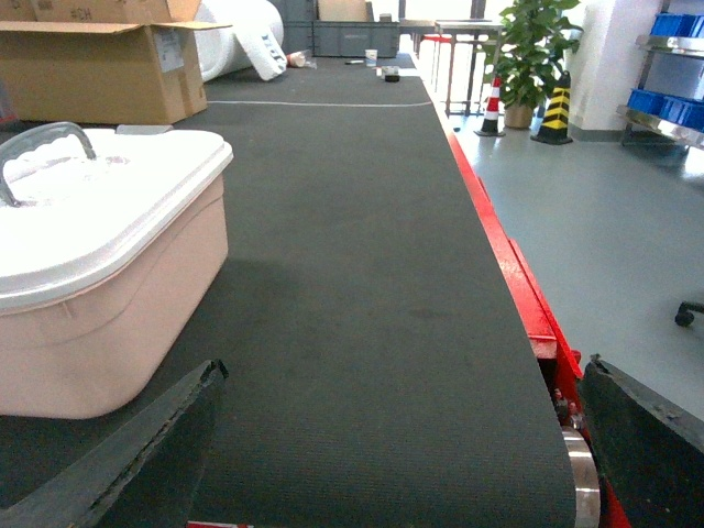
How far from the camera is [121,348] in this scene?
32.8 cm

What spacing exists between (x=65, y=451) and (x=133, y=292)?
0.444 ft

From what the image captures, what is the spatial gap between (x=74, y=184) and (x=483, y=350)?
0.399 metres

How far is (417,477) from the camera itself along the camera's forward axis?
323mm

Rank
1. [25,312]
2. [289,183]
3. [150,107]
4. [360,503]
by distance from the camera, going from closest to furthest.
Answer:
1. [25,312]
2. [360,503]
3. [289,183]
4. [150,107]

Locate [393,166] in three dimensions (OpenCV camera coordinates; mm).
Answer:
(72, -224, 925)

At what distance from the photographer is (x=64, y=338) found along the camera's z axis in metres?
0.285

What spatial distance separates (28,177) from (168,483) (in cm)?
41.8

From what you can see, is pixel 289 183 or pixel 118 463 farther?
pixel 289 183

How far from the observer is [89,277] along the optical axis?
26.8 cm

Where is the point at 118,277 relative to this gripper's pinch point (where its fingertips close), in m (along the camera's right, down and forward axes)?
(-0.175, -0.019, 0.202)

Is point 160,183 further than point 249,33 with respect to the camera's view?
No

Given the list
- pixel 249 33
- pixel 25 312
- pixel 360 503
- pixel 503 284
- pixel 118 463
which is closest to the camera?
pixel 118 463

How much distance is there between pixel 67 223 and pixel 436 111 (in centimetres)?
128.6

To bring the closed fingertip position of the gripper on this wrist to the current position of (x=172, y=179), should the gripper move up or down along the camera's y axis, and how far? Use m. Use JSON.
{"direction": "up", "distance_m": 0.104}

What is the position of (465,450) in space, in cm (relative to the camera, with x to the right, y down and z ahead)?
(8.2, 13.7, 33.7)

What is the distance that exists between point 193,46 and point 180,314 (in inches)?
46.53

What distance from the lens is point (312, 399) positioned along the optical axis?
1.233ft

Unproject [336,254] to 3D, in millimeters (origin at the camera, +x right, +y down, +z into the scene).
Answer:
(-31, -25, 596)

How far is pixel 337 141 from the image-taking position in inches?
43.13

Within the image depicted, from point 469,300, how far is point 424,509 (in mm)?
246

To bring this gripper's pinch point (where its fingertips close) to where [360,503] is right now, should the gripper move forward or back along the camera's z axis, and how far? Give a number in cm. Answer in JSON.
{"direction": "forward", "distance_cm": 21.6}

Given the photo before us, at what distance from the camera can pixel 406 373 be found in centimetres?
40.1

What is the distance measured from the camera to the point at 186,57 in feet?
4.178

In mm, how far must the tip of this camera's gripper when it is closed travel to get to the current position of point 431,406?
289

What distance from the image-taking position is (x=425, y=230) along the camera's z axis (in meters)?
0.661

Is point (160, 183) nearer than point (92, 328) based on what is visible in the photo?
No
